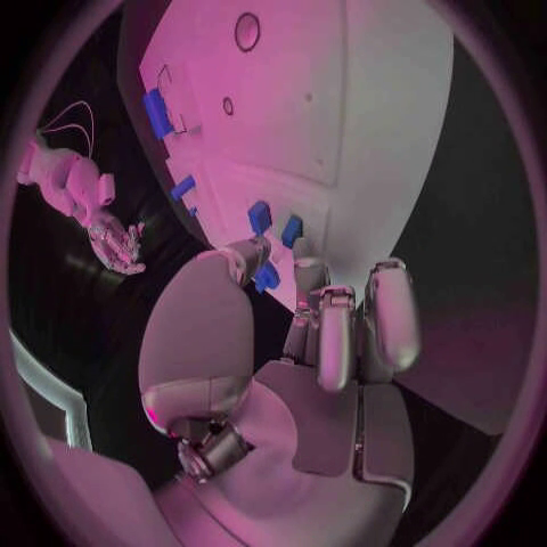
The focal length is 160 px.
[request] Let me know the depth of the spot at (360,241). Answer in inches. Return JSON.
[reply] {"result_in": 3.8}
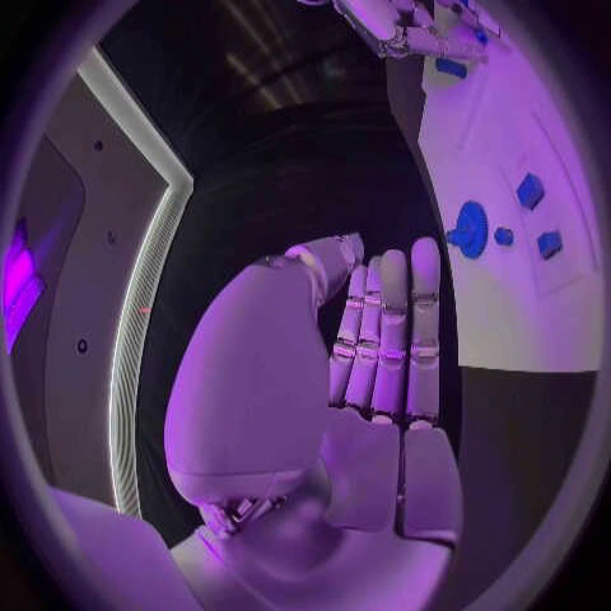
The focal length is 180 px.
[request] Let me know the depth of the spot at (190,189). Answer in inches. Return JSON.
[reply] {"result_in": 54.6}
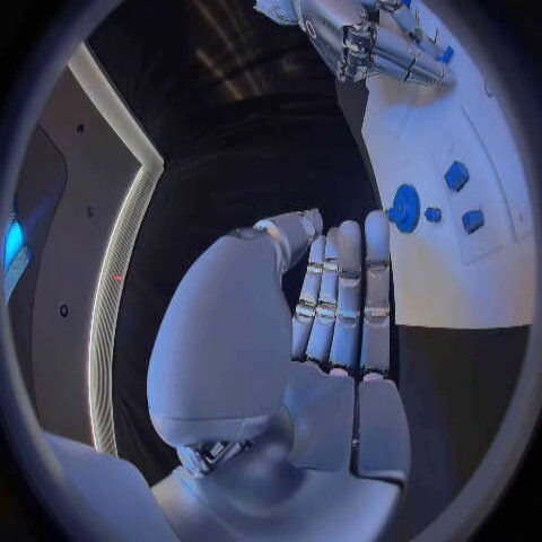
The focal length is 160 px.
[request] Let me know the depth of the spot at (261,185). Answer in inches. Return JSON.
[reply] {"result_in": 32.4}
